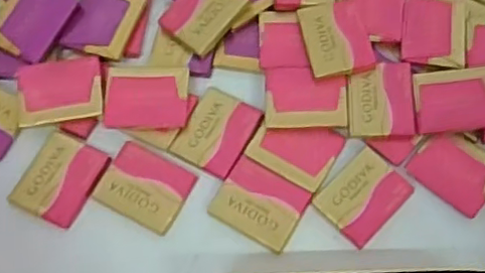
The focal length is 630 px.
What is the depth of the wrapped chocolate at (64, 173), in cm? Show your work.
Edge pixels: (81, 140), (37, 217)
True size ≈ 4.2 cm
Apparent size = sqrt((81 - 37)^2 + (217 - 140)^2) = 89 px
Distance from the camera = focal length * true size / apparent size = 630 * 4.2 / 89 = 29.7 cm
